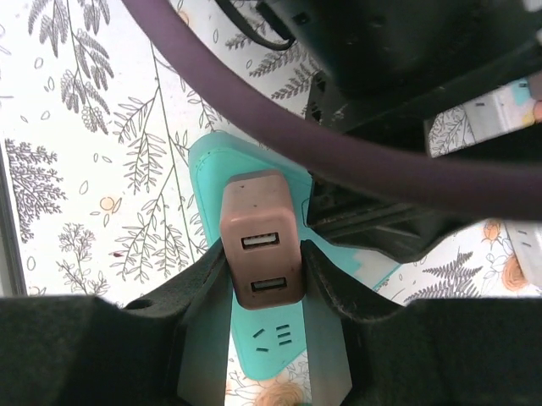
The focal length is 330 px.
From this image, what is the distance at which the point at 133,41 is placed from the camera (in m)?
0.172

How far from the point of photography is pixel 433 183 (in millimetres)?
63

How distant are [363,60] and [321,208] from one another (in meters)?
0.057

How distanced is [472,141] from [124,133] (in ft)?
0.789

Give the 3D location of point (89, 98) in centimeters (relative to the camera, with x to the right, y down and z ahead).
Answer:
(-9.5, -5.4, 17.2)

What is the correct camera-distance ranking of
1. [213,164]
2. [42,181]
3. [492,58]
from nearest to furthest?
[492,58]
[213,164]
[42,181]

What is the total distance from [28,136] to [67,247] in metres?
0.062

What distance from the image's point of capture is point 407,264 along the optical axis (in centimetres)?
25.6

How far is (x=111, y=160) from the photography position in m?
0.181

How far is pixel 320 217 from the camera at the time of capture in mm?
133

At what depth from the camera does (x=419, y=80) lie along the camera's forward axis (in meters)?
0.106

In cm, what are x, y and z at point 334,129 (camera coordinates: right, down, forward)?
(2.3, -2.7, 12.6)

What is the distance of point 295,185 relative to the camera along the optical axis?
0.165 metres

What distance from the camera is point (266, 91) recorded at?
197 millimetres

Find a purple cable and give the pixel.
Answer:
(254, 110)

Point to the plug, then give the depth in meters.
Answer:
[258,211], 0.113 meters

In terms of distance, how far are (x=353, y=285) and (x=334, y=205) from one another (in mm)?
43

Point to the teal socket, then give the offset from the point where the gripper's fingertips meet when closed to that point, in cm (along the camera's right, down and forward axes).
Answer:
(207, 168), offset (-2.8, -3.4, 0.4)

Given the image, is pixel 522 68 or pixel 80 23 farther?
pixel 80 23

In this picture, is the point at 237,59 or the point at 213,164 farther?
the point at 237,59
